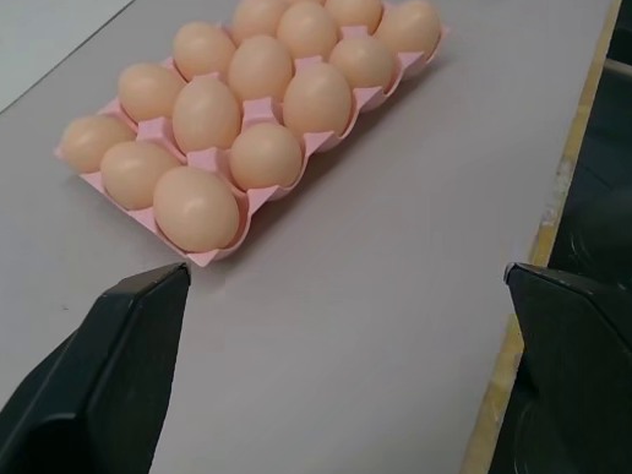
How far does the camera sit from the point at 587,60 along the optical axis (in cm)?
33.5

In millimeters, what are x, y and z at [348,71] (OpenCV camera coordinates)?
(18, -95, 280)

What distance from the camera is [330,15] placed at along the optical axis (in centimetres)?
31.7

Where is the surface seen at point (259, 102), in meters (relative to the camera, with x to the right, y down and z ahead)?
(-0.033, -0.078, 0.280)

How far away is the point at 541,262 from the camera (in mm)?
248

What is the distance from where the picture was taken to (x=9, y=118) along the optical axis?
1.147 ft

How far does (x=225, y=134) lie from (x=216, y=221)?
2.53 inches

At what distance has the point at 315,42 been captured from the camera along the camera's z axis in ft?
1.00

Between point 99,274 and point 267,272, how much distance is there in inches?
3.67

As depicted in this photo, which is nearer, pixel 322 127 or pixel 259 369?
pixel 259 369

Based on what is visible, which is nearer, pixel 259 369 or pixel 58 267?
pixel 259 369

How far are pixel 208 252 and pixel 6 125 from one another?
222mm

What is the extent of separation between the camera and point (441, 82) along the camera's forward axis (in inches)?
13.04

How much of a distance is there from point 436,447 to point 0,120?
36.4cm

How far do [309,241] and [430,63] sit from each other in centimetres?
17.1

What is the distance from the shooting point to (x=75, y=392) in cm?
5.9

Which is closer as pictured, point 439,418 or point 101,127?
point 439,418

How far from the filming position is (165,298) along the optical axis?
3.46 inches

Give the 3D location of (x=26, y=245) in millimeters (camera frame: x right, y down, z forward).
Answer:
(-169, 5, 275)

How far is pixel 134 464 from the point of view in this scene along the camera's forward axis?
69 millimetres

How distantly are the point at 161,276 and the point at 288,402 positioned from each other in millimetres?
140
